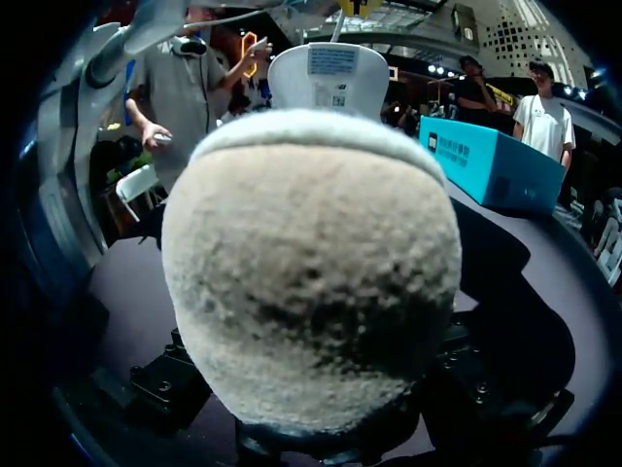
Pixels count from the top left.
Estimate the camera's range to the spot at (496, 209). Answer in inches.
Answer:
Somewhere near 11.0 in.
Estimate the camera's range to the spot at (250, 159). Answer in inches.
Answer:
Somewhere near 1.4 in.
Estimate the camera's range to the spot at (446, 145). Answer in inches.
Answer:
Somewhere near 15.2 in.
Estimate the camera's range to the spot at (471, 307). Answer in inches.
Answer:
Somewhere near 5.0 in.
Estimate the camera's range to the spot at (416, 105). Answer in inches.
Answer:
Somewhere near 191.7 in.
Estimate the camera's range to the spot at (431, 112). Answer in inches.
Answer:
Somewhere near 175.7 in.
